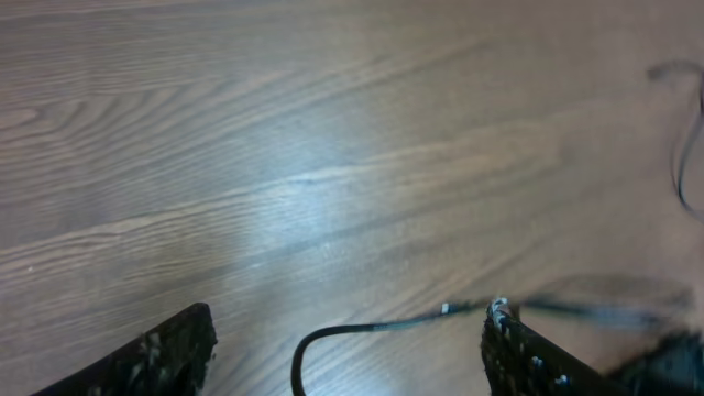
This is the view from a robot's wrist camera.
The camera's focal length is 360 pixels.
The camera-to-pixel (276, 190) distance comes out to 39.1 cm.
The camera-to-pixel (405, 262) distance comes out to 42.5 cm.
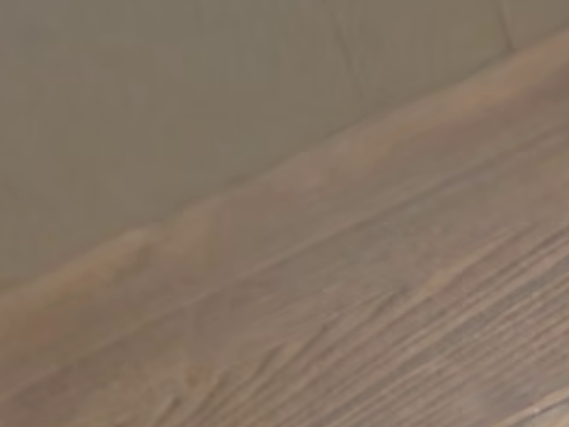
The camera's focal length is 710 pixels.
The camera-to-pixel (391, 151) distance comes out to 57.2 cm.
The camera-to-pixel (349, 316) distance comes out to 41.2 cm.
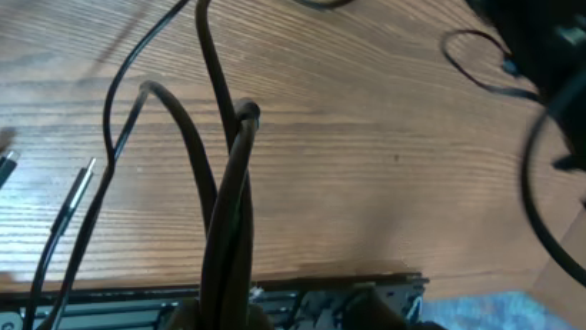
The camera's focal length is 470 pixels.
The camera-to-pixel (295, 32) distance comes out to 40.5 cm.
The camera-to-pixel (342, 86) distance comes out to 46.4 cm.
